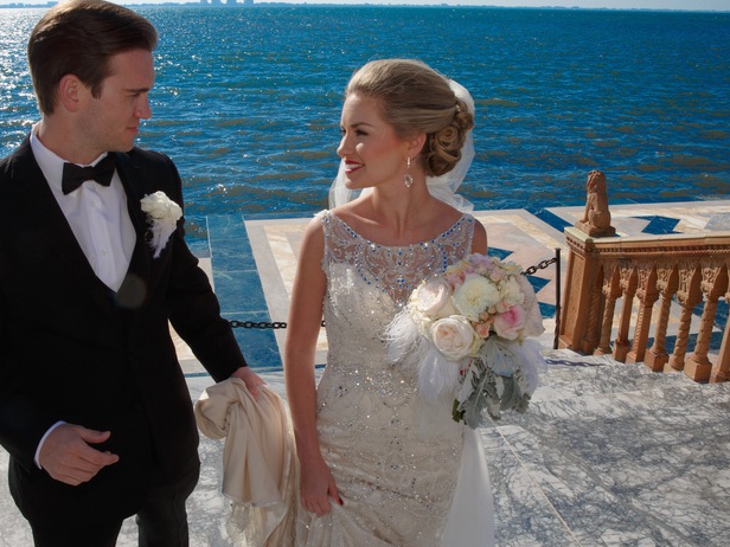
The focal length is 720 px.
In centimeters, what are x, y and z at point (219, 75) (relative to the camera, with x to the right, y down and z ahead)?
(-1120, -1534, 5406)

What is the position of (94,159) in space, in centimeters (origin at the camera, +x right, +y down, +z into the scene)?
(-81, -34, 208)

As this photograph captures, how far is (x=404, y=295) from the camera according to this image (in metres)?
2.61

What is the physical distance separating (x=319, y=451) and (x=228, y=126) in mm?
32205

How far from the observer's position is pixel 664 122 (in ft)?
120

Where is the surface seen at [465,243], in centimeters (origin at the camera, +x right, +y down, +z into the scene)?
(37, -11, 270)

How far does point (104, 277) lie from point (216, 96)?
43404mm

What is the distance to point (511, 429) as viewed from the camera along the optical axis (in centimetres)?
428

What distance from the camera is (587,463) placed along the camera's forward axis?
396 cm

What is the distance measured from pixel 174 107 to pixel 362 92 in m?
38.8

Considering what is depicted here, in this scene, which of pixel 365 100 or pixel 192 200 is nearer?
pixel 365 100

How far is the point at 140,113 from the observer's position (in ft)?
6.62

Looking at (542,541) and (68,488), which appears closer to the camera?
(68,488)

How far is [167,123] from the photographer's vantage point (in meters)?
33.4

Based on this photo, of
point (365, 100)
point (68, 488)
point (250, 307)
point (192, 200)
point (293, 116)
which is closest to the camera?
point (68, 488)

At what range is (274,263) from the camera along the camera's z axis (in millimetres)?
9904

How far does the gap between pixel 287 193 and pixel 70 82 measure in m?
19.7

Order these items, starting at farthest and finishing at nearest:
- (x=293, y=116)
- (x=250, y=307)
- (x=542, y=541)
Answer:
(x=293, y=116)
(x=250, y=307)
(x=542, y=541)

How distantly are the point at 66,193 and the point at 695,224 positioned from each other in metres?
12.4

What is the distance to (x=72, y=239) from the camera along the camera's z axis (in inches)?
76.8

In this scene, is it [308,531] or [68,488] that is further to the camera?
[308,531]

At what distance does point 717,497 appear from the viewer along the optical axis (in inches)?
145

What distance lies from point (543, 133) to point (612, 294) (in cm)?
2759
